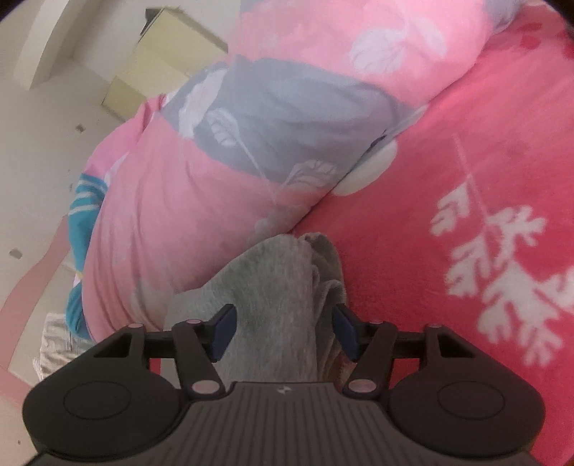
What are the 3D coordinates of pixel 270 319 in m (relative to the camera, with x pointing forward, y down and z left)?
(0.139, 0.040, 0.008)

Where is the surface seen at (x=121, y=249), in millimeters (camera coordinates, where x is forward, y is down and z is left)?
(350, 7, 249)

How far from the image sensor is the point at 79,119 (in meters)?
1.539

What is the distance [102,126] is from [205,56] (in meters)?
1.057

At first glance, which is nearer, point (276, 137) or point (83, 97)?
point (276, 137)

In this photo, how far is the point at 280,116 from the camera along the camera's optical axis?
24.3 cm

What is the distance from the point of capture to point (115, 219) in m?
0.361

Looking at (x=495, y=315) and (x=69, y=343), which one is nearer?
(x=495, y=315)

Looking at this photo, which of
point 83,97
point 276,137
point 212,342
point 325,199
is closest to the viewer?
point 212,342

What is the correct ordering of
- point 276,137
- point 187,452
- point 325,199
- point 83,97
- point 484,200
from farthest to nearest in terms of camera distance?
1. point 83,97
2. point 325,199
3. point 276,137
4. point 484,200
5. point 187,452

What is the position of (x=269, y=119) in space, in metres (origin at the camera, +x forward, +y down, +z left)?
(0.247, -0.126, 0.015)

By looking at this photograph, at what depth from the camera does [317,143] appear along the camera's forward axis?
0.839ft

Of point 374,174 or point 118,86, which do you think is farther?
point 118,86

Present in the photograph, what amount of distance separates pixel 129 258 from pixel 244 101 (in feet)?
0.882

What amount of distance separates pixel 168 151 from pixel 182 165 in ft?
0.178

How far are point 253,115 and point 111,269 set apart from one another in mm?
318

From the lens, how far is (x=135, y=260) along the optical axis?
342 millimetres

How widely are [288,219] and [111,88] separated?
249.8 centimetres

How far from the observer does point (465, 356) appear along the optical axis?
0.064m

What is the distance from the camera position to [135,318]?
0.370 meters

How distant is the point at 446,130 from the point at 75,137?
7.548 feet

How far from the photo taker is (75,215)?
39.9cm

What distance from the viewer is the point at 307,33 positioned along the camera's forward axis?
8.63 inches
